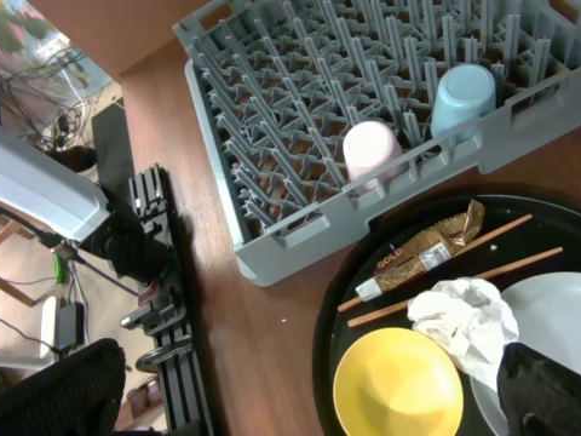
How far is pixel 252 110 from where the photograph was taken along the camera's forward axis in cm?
66.3

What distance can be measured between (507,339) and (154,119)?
0.700 m

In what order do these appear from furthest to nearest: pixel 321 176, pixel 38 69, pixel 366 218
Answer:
pixel 38 69, pixel 321 176, pixel 366 218

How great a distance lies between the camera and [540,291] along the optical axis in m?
0.380

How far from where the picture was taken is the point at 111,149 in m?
2.082

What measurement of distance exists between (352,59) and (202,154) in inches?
11.51

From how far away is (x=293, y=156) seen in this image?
22.84 inches

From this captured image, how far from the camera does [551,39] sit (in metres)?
0.451

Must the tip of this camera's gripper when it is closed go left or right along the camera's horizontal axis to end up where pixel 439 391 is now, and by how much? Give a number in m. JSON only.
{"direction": "right", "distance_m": 0.143}

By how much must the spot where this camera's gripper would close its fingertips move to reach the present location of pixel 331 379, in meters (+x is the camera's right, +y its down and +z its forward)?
(0.041, 0.146, 0.341)

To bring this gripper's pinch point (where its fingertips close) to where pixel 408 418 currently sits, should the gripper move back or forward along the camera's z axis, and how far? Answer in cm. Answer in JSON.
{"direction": "forward", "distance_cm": 29.2}

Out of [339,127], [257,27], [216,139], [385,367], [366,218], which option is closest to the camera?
[385,367]

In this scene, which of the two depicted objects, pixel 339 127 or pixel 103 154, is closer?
pixel 339 127

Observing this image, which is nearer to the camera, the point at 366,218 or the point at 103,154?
the point at 366,218

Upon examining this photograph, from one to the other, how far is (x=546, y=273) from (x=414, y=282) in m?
0.134

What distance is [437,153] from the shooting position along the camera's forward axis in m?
0.441

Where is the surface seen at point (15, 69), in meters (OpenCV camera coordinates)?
(-1.525, -0.824, 2.232)

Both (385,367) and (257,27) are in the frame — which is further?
(257,27)

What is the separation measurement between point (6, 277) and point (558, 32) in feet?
7.865

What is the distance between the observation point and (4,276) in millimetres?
2026

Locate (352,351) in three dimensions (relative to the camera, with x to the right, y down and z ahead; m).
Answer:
(0.064, 0.136, 0.396)

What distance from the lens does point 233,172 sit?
609 mm

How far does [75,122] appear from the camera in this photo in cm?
236.4

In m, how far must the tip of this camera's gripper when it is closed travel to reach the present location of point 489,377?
0.329

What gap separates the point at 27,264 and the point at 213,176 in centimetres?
181.2

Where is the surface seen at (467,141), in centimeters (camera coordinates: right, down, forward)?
(19.4, -8.4, 42.0)

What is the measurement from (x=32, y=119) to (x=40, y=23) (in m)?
0.596
